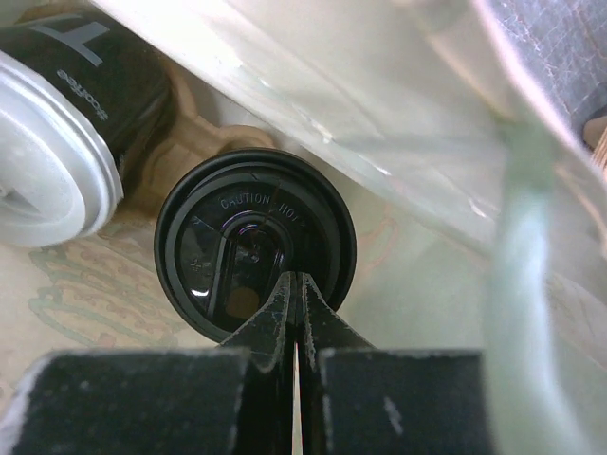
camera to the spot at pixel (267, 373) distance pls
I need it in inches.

1.7 inches.

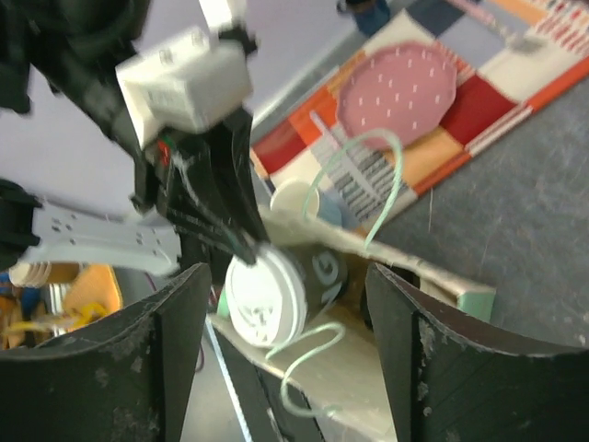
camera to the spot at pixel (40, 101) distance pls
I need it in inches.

23.7 inches.

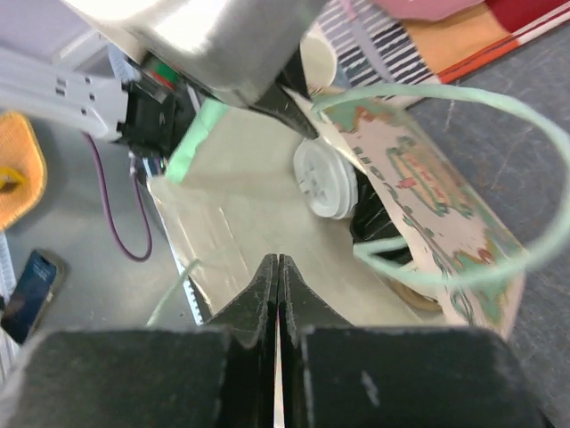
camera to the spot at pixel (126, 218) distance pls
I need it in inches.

22.7 inches.

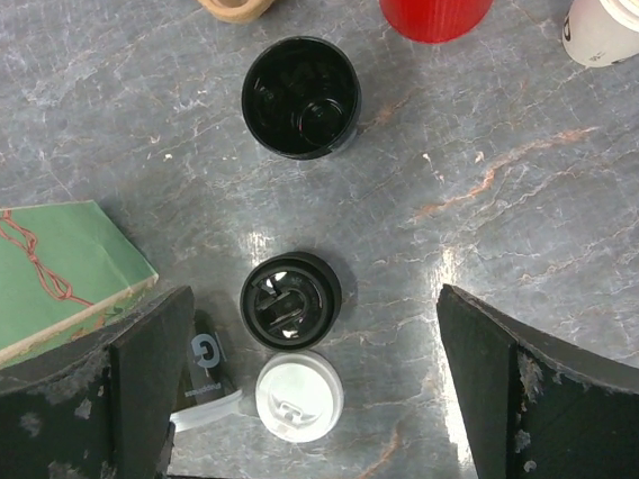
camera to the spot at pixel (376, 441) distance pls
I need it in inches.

17.3 inches.

